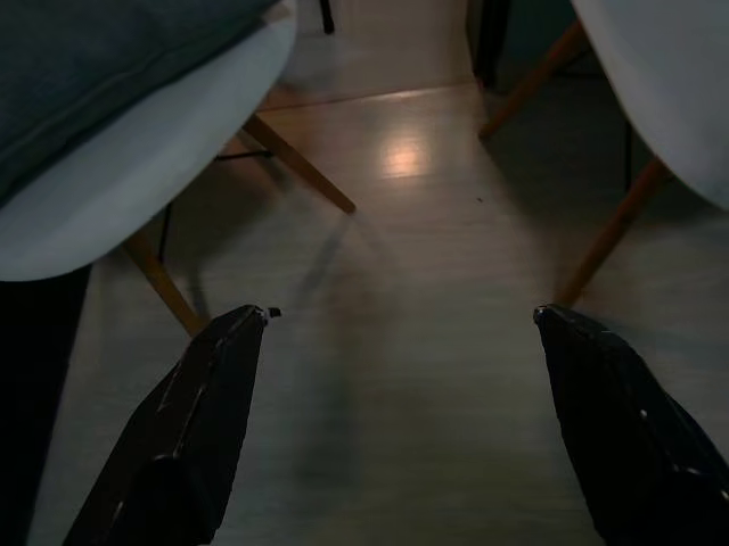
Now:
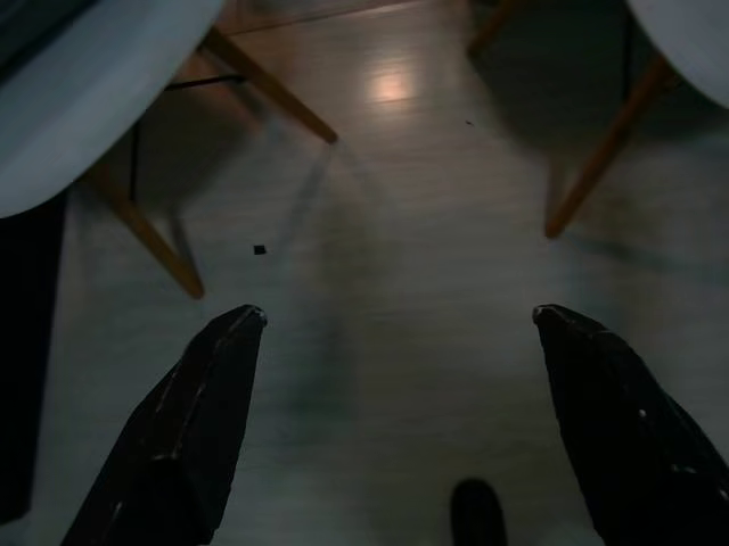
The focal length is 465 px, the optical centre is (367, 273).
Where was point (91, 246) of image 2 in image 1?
[112, 300]
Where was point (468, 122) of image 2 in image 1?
[479, 199]
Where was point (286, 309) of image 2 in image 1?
[296, 372]
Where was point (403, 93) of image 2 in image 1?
[418, 170]
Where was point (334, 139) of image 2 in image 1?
[351, 209]
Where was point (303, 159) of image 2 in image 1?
[321, 227]
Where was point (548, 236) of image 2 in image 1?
hidden
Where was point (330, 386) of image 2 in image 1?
[335, 452]
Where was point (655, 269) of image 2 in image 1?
[662, 348]
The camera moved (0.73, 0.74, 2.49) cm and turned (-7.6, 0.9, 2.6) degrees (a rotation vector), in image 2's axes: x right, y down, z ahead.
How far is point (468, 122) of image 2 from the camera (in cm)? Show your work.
Match in image 1: (479, 199)
Lens distortion: small
Corrected for the turn = (479, 199) rotated by (7.6, -0.9, -2.6) degrees = (470, 129)
Parallax in y = 129 - 122 = 7 px, too small to triangulate
Depth ≈ 83.2 cm
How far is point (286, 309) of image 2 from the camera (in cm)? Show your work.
Match in image 1: (296, 372)
Lens distortion: small
Corrected for the turn = (296, 372) rotated by (7.6, -0.9, -2.6) degrees = (293, 312)
Parallax in x = 293 - 286 = 7 px, too small to triangulate
Depth ≈ 80.6 cm
